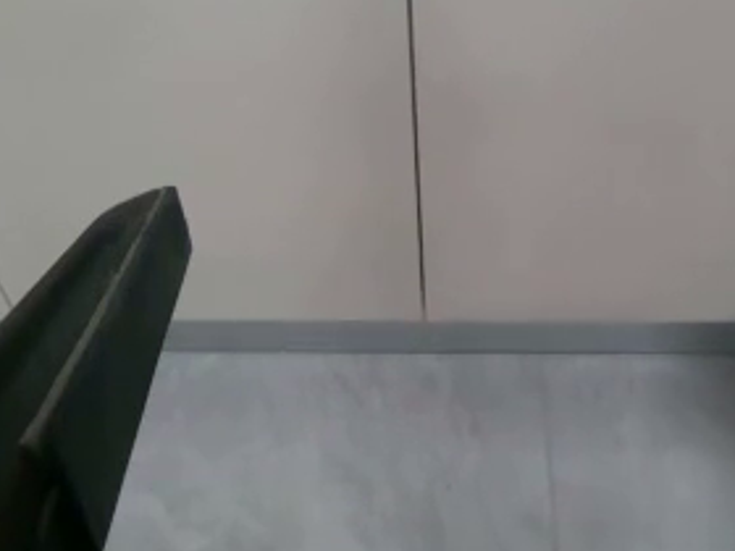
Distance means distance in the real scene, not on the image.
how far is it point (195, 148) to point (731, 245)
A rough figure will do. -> Close to 0.43 meters.
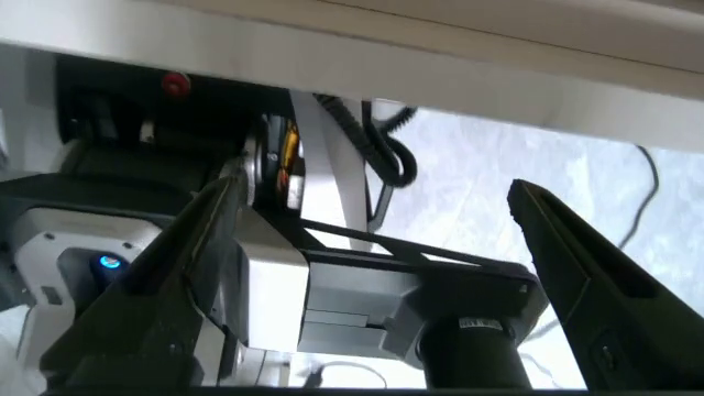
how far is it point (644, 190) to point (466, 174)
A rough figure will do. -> Close to 0.38 meters.
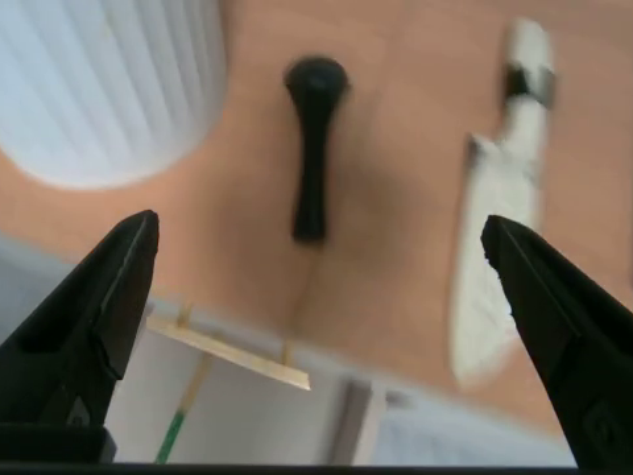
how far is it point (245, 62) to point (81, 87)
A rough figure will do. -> Close to 0.13 meters.
